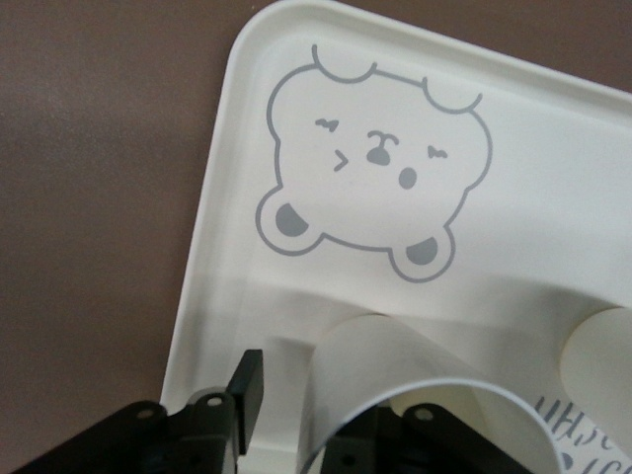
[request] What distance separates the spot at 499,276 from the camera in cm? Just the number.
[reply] 18.4
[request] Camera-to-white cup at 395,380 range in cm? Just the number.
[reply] 11.8
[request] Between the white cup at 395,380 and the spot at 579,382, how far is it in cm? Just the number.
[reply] 12.1
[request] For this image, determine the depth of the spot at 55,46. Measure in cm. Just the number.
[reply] 15.5
